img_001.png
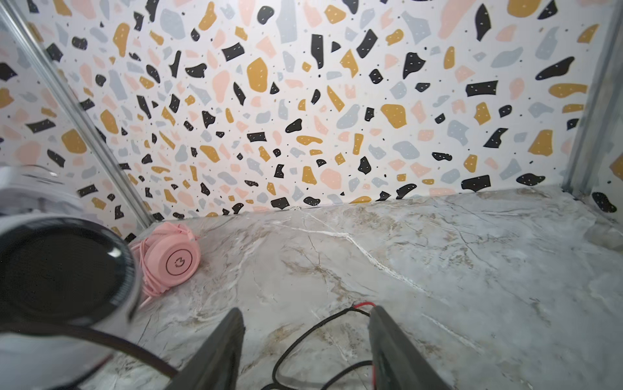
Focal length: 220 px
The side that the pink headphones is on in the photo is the left.
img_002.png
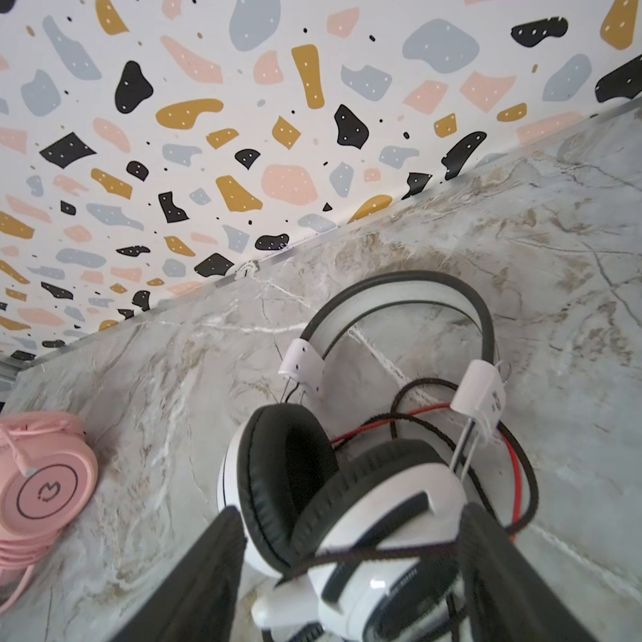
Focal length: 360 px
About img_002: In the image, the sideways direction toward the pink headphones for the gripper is left.
